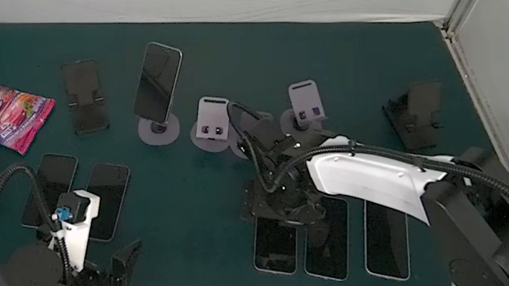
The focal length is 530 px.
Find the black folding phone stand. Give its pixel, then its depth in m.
(89, 95), 1.044 m
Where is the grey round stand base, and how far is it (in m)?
(153, 132), 1.054 m
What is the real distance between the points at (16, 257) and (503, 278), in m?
0.476
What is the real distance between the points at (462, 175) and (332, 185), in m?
0.163
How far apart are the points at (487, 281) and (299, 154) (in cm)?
25.4
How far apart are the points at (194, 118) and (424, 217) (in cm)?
53.7
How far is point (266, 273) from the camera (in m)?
0.876
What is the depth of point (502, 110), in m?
1.126
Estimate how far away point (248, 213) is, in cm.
86.4
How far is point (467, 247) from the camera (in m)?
0.485
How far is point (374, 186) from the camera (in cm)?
58.7
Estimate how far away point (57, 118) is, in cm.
107.8
